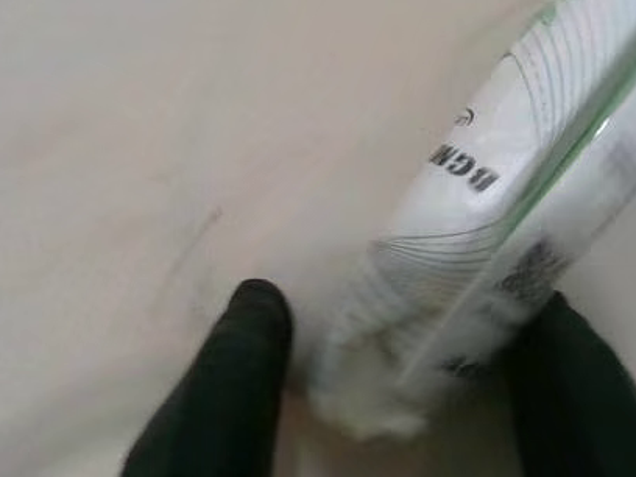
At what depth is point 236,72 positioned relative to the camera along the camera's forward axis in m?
0.126

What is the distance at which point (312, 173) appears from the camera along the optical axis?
4.50 inches

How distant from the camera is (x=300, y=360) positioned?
0.323 feet

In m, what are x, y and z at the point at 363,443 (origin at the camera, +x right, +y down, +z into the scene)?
(0.007, 0.030, 0.093)

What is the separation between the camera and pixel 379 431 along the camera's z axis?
8.6 centimetres

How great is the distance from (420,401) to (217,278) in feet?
0.147

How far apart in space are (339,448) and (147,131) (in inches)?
2.81

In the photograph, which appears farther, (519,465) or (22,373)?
(22,373)

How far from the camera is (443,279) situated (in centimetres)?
7.7

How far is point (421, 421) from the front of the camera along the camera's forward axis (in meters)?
0.086

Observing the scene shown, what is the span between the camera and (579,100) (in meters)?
0.075

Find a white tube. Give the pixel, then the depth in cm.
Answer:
(549, 200), 7.5 cm

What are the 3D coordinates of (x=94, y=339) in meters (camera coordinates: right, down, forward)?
(-0.039, 0.018, 0.114)

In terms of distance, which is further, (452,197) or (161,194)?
(161,194)

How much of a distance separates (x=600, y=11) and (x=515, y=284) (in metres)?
0.036

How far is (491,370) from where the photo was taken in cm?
8.8

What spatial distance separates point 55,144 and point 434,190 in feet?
0.285
